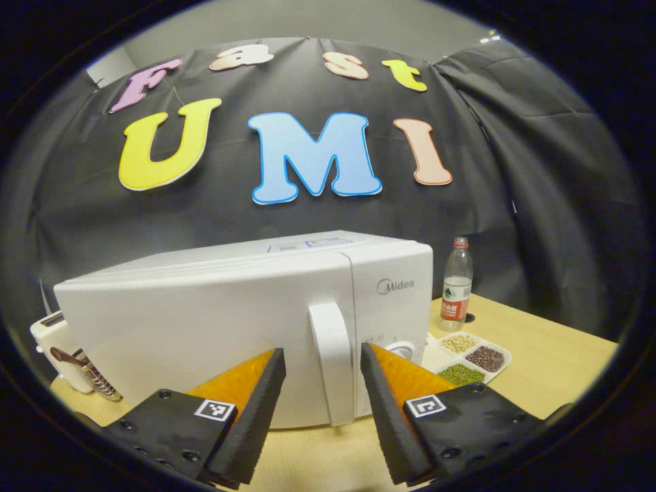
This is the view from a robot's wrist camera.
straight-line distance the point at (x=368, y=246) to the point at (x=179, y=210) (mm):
501
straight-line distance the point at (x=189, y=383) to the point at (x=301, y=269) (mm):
167
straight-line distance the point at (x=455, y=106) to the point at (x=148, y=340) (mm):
1320
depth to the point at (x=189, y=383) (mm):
133
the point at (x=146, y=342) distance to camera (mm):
122
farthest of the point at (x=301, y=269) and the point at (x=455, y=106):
point at (x=455, y=106)
